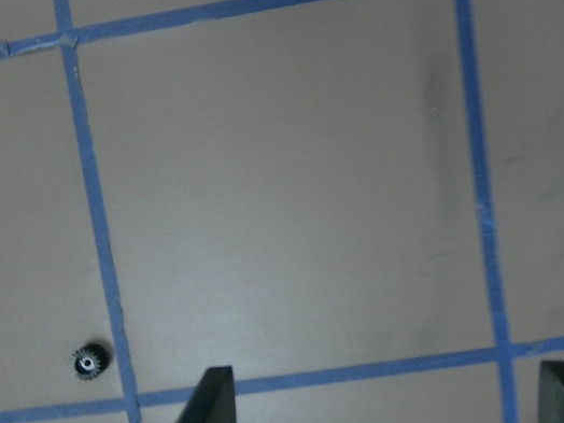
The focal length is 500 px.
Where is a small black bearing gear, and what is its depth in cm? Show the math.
Location: (92, 357)
Opposite edges: (74, 369), (108, 352)
Size in the image = sqrt((108 - 74)^2 + (369 - 352)^2) = 38 px
Physical size: about 2.8 cm
Distance = focal length * physical size / size in the image = 500 * 2.8 / 38 = 36.8 cm
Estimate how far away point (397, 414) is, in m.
0.38
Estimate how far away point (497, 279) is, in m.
0.36
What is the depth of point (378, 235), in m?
0.37
